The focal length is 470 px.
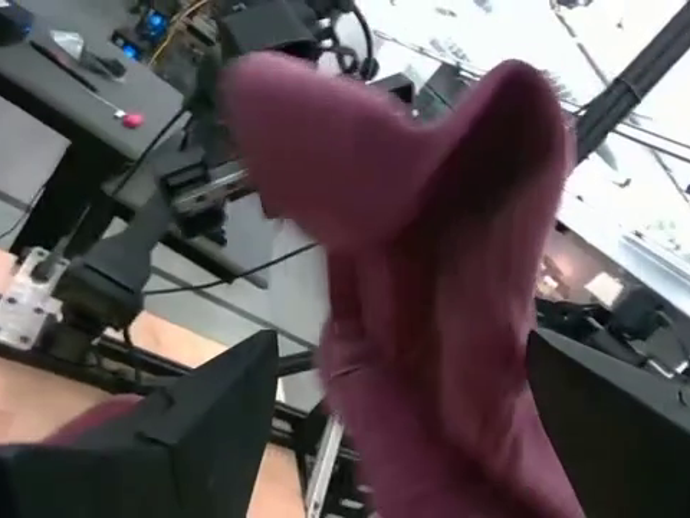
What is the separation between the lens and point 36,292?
23.29 inches

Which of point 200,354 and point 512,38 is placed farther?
point 512,38

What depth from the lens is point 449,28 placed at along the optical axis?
15.394 feet

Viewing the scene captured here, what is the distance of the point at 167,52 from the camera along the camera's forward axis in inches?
133.72

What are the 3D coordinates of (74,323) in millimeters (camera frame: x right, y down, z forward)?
(-317, 75, 548)

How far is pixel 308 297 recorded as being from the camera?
350.0 centimetres

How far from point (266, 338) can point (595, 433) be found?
2.56 inches

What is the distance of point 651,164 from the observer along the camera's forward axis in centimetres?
457.8

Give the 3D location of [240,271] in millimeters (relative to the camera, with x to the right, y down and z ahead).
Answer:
(-206, 24, 930)

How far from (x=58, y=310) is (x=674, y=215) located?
541.1cm

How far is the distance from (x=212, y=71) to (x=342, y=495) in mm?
702

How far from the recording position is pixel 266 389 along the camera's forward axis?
9.5 centimetres

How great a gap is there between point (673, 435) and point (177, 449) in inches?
2.62

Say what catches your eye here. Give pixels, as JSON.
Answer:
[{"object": "hat", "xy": [440, 259]}]

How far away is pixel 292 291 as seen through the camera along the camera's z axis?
3385 millimetres

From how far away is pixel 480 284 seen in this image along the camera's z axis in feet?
0.369

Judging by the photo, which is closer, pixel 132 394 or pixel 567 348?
pixel 567 348

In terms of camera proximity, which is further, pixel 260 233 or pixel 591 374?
pixel 260 233
